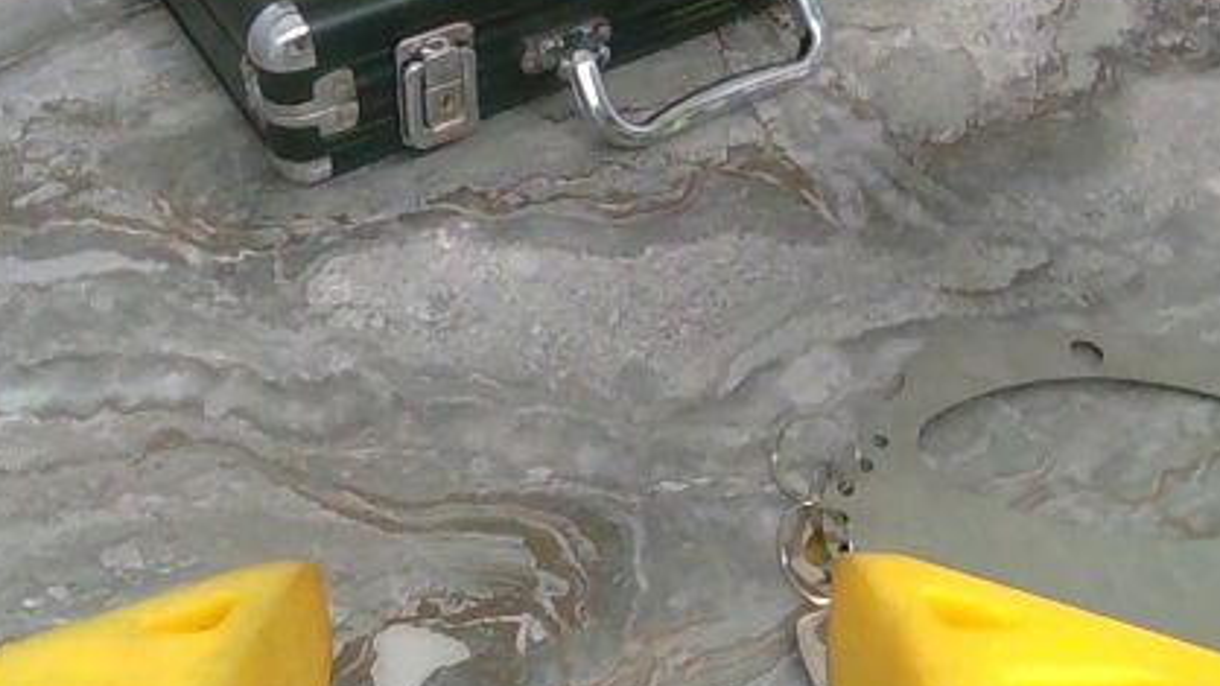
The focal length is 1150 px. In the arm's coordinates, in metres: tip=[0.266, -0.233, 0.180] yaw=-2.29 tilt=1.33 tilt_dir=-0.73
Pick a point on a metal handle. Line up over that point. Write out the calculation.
Metal handle: pixel (696, 74)
Where the gripper would land: below the image
Error right in the image: about 0.051 m
Error up in the image: about 0.303 m
Image right, in the arm's axes = (cos(yaw), sin(yaw)) = (cos(-2.29), sin(-2.29)) = (-0.659, -0.752)
Image up, in the arm's axes = (-sin(yaw), cos(yaw)) = (0.752, -0.659)
Move = error right * image right + error up * image up = 0.051 * (-0.659, -0.752) + 0.303 * (0.752, -0.659) = (0.194, -0.238) m
New position = tip + move = (0.266, -0.233) + (0.194, -0.238) = (0.460, -0.471) m
Length of the move = sqrt(0.194^2 + (-0.238)^2) = 0.307 m
Lined up already (within 0.02 m)? 0.307 >= 0.02, so no
